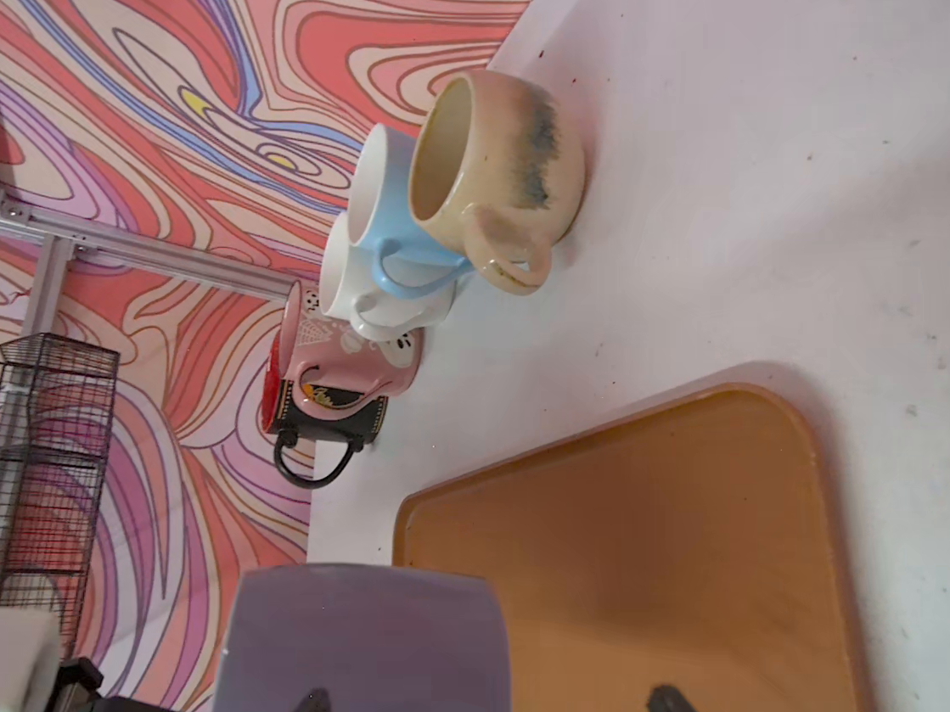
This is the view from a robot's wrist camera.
In a camera frame with z pointing forward, is the z-offset from the mug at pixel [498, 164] to the white cup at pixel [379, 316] negative or positive?
=> positive
If the two objects were actually the same size, which would look smaller in the image, the mug or the white cup?
=> the white cup
Suppose the wrist-camera picture is spun 180 degrees. Of the white cup or the mug, which ends up closer to the image's top?
=> the white cup
